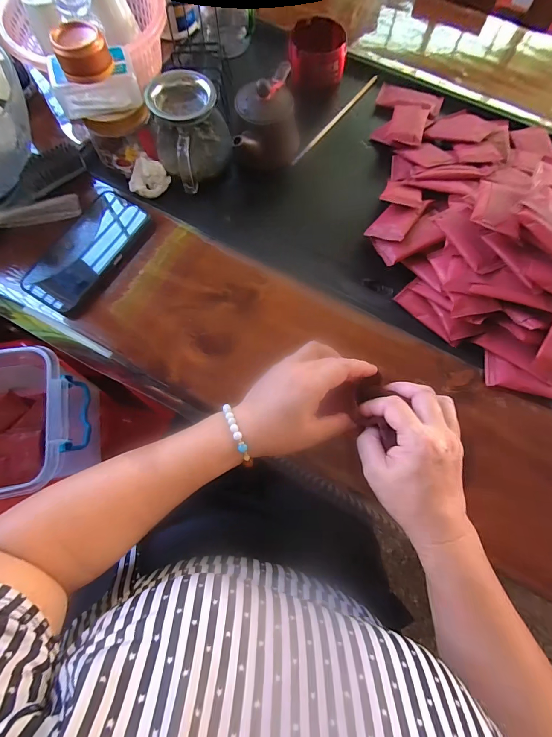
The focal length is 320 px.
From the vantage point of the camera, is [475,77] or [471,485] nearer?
[471,485]

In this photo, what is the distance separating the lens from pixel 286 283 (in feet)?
1.290

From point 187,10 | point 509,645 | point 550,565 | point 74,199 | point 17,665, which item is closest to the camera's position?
point 17,665

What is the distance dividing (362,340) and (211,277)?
196mm

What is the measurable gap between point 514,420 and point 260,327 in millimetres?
296

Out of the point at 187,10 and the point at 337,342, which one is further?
the point at 187,10

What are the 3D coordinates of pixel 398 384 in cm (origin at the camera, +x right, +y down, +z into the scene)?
(12.0, 1.6, 31.5)

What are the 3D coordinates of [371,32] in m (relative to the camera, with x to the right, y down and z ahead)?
(0.147, -0.518, 0.494)

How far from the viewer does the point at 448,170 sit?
0.397m

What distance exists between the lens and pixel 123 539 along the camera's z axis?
26.1 centimetres

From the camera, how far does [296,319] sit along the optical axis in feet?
1.238

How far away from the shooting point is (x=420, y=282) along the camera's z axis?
38.4 cm

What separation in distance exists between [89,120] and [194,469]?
42.2 cm

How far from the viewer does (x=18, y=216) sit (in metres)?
0.396

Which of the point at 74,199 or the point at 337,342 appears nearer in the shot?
the point at 337,342

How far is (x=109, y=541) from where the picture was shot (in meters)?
0.251

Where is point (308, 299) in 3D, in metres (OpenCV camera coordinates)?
(0.039, -0.083, 0.385)

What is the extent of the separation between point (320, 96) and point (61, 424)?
1.969 feet

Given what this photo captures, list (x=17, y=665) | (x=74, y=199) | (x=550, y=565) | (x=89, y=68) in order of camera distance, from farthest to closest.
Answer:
(x=74, y=199) > (x=89, y=68) > (x=550, y=565) > (x=17, y=665)

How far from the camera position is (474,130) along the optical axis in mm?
433

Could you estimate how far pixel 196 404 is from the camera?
14.03 inches

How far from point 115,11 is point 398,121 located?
388mm

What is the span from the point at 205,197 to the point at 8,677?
1.570ft
